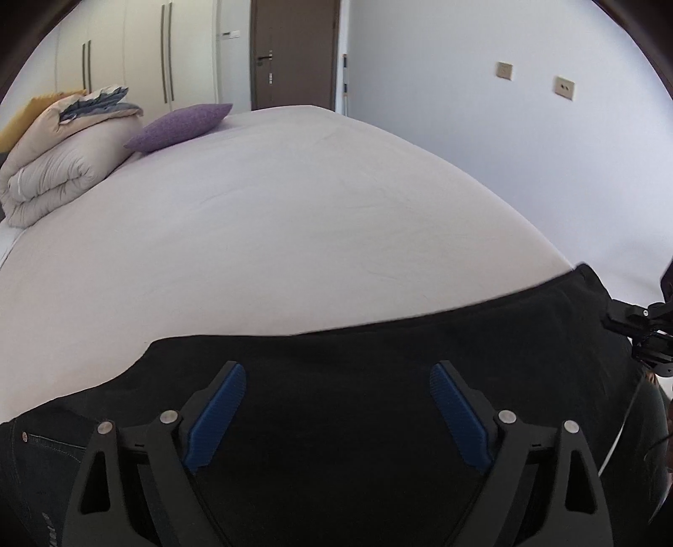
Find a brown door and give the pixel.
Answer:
(295, 55)

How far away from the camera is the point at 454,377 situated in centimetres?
9.3

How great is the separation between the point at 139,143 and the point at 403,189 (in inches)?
33.16

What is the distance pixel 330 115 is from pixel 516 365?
871mm

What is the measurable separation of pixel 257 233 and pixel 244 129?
24.26 inches

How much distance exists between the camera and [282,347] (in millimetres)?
154

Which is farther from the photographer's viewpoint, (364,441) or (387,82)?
(387,82)

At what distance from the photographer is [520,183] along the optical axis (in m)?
0.818

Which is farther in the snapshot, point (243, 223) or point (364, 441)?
point (243, 223)

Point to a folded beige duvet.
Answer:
[55,168]

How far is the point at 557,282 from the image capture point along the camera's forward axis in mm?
194

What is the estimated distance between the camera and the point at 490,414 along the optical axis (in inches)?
2.65

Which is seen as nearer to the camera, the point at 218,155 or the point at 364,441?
the point at 364,441

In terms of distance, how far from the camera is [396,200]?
291 millimetres

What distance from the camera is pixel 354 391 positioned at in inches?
5.30

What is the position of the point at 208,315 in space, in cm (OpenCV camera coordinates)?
(-9.8, 1.8, 18.2)

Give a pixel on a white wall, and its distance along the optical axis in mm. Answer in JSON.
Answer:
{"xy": [504, 105], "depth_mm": 718}

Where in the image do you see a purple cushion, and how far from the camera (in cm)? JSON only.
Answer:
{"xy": [181, 126], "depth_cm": 60.0}

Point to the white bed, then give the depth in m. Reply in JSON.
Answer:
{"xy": [274, 219], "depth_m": 0.266}

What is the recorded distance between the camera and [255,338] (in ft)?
0.516

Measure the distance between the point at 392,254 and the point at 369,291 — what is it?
50mm

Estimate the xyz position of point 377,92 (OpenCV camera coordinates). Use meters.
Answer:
(0.326, -1.549, 1.550)
